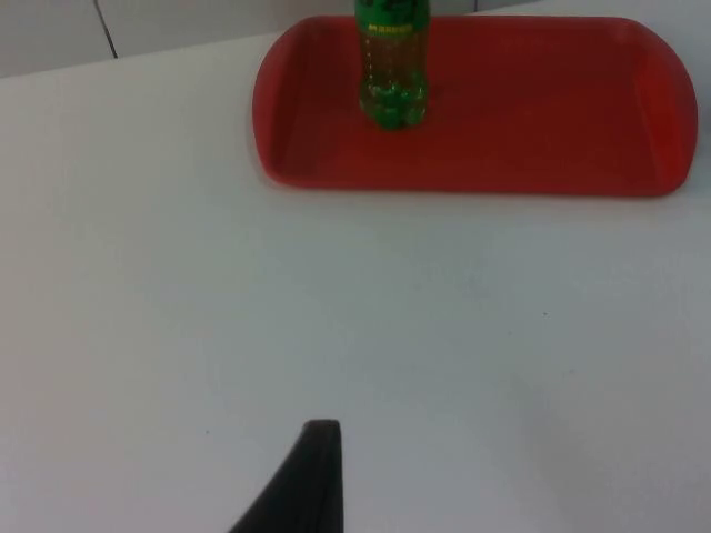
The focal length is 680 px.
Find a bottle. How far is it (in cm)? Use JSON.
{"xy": [391, 67], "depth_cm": 57.4}
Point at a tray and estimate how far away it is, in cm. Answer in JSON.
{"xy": [622, 133], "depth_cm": 60.3}
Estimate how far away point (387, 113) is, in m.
0.605
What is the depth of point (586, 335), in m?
0.476
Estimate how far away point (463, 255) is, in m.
0.526
